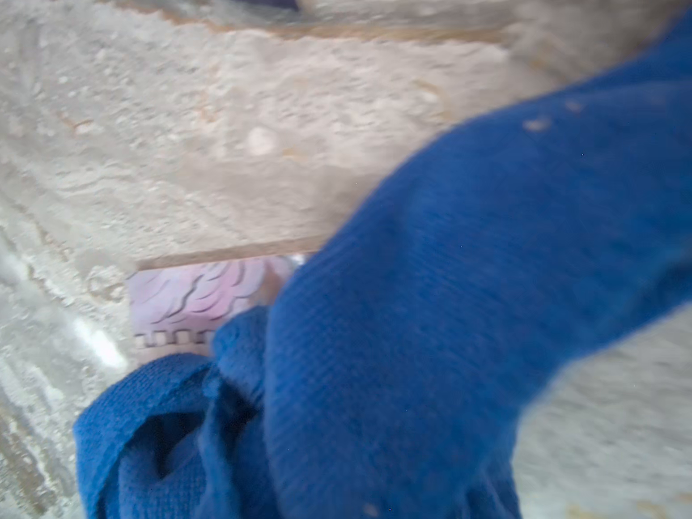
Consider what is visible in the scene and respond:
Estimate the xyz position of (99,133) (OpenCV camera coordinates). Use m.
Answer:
(-0.112, -0.053, 0.127)

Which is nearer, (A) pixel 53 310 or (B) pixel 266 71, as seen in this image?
(B) pixel 266 71

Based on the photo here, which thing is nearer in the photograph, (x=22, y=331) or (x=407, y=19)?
(x=407, y=19)

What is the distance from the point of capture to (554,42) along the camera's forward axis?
100mm

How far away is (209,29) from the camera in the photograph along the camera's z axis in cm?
11.6

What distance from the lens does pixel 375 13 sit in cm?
10.7

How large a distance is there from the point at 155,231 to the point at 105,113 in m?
0.056

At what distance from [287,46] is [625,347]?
0.150m

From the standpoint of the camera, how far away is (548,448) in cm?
10.8

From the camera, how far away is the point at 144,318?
0.421 ft

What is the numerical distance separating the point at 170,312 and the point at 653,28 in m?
0.192

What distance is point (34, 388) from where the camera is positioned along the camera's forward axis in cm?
14.1

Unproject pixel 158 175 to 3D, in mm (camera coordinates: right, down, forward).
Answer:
(-82, -34, 123)

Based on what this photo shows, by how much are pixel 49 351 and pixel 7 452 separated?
63 mm

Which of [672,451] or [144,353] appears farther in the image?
[144,353]

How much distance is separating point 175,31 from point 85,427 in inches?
5.67

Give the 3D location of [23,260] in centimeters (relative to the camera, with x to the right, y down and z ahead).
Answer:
(-16.2, 0.1, 13.8)

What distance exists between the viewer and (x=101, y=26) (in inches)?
4.84

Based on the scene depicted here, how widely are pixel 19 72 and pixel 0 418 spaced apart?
0.546ft

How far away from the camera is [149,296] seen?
0.418 ft

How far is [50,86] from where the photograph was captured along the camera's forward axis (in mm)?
129
